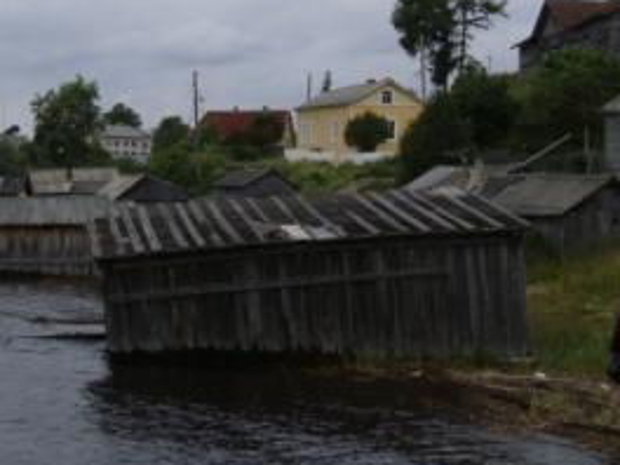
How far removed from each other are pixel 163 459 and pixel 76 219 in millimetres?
40055

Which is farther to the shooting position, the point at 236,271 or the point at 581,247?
the point at 581,247

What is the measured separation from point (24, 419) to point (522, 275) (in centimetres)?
1130

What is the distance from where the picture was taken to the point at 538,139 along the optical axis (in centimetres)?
6102

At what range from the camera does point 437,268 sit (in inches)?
1090

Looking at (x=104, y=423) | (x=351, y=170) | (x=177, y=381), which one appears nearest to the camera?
(x=104, y=423)

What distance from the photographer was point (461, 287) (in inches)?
1092

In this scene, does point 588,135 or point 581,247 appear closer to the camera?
point 581,247

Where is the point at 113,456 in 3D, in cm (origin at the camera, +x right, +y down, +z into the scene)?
(-313, 358, 2020)

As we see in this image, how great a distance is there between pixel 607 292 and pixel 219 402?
12947 mm

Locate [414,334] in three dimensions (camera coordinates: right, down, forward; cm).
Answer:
(228, 223, 2768)

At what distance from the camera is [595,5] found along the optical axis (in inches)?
3126

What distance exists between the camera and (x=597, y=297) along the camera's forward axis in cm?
3304

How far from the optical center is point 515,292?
28.0 m

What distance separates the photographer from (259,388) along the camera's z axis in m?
26.0

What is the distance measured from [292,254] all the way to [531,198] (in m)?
14.8

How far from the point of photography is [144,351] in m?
28.0

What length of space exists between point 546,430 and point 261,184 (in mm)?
40895

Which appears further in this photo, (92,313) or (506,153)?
(506,153)

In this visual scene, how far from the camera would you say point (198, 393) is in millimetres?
25571

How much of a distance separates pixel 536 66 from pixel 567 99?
15.0 meters

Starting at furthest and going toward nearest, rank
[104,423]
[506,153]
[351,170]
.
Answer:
[351,170]
[506,153]
[104,423]

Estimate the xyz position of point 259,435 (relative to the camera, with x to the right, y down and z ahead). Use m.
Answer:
(-0.86, 3.45, 21.56)
